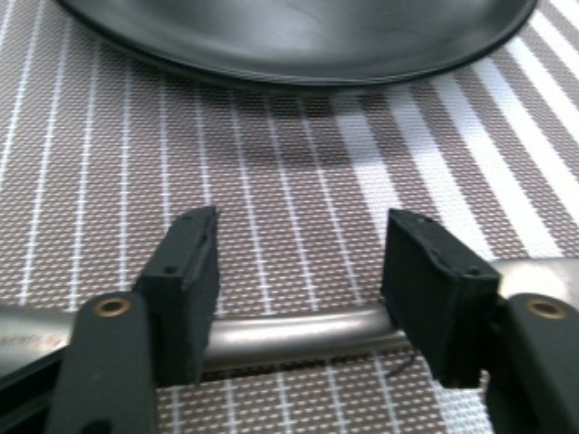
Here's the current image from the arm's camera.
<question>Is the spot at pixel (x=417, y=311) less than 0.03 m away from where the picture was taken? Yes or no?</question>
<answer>no</answer>
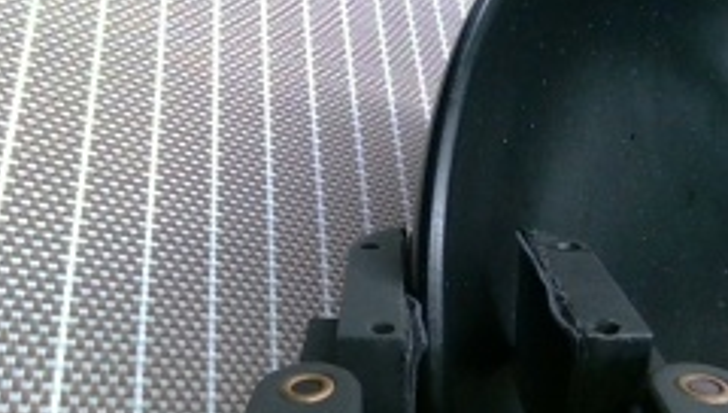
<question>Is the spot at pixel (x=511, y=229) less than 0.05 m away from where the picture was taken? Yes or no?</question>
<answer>no</answer>
